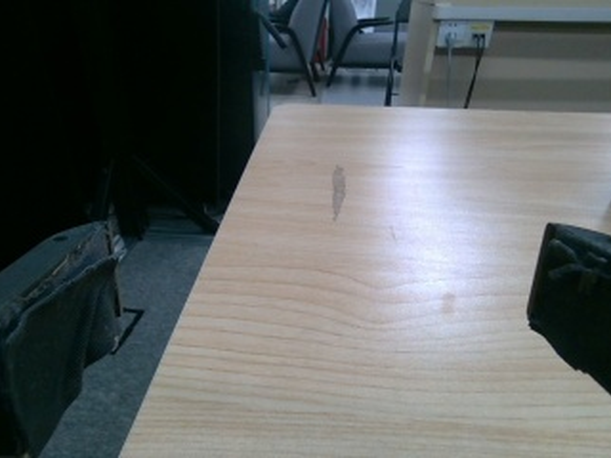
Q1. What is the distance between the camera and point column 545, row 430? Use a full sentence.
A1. Point column 545, row 430 lies at roughly 15.0 centimeters from the camera.

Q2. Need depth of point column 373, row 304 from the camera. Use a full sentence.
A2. The range from the camera to point column 373, row 304 is 20.2 centimeters.

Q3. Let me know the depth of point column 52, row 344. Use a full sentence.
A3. The camera's distance to point column 52, row 344 comes out to 6.6 centimeters.

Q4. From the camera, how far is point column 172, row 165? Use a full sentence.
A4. The camera's distance to point column 172, row 165 comes out to 119.6 centimeters.

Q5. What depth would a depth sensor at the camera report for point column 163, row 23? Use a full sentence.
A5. Relative to the camera, point column 163, row 23 sits at a depth of 100.7 centimeters.

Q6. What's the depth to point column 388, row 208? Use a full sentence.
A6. Point column 388, row 208 lies at roughly 28.4 centimeters from the camera.

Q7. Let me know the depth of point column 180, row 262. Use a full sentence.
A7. The distance between the lens and point column 180, row 262 is 114.8 centimeters.

